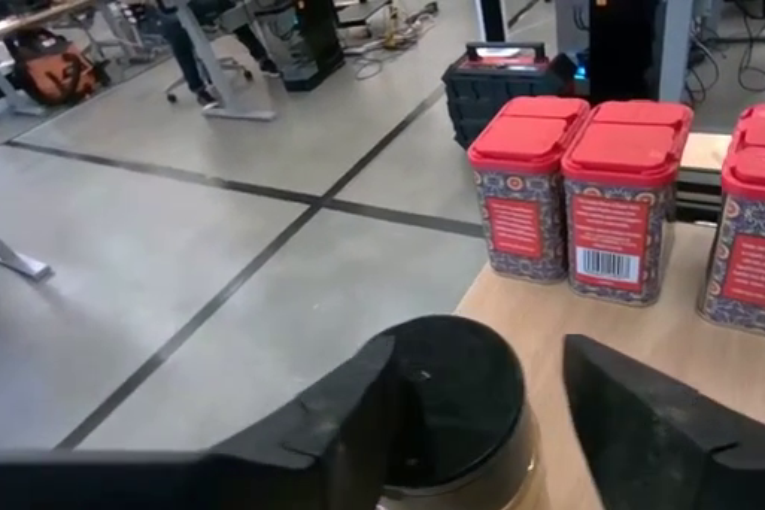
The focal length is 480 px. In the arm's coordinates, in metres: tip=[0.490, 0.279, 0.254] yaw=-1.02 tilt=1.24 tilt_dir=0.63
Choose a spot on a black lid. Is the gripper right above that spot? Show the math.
Black lid: at (457, 358)
Where the gripper would land: (483, 356)
Gap right in the image ≈ -0.005 m
Gap up in the image ≈ -0.004 m
Image right, in the arm's axes = (cos(yaw), sin(yaw)) = (cos(-1.02), sin(-1.02)) = (0.523, -0.852)
Image up, in the arm's axes = (-sin(yaw), cos(yaw)) = (0.852, 0.523)
Move = gap right · image right + gap up · image up = -0.005 · (0.523, -0.852) + (-0.004) · (0.852, 0.523) = (-0.006, 0.002) m
Goal = tip + move = (0.490, 0.279) + (-0.006, 0.002) = (0.484, 0.281) m
Length of the move = √((-0.006)² + 0.002²) = 0.006 m
Lined up (within 0.02 m)? 0.006 < 0.02, so yes
